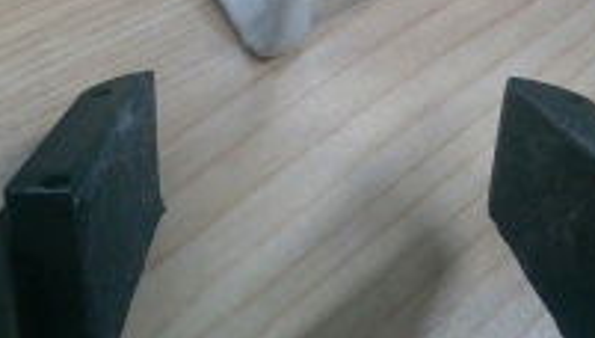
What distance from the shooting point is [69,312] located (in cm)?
6.8

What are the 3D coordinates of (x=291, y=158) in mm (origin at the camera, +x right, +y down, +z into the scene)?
(-1, -2, 117)

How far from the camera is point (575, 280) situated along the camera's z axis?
0.079 metres

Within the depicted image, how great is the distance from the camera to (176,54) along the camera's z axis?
121 mm

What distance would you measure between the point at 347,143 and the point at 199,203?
0.030 meters

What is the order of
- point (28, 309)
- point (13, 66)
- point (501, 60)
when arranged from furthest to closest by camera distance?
1. point (501, 60)
2. point (13, 66)
3. point (28, 309)

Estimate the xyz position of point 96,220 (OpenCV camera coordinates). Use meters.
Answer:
(-0.021, 0.005, 0.068)

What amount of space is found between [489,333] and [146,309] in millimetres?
57

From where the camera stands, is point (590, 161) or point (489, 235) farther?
point (489, 235)

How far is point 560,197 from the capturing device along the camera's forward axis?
0.081m

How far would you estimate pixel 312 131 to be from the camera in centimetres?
12.0

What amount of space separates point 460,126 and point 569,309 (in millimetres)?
54

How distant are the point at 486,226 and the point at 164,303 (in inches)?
2.33

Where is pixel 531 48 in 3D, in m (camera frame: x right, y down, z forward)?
(0.051, -0.027, 0.142)

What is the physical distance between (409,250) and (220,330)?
0.036 metres

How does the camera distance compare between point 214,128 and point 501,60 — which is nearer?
point 214,128

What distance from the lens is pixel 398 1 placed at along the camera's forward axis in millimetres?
139

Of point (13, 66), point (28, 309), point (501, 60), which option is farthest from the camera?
point (501, 60)

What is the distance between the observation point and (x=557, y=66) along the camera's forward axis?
141 mm

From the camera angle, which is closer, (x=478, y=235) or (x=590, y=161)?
(x=590, y=161)

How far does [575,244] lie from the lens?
0.257 ft

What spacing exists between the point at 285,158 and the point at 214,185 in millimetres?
14

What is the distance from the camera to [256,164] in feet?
0.377
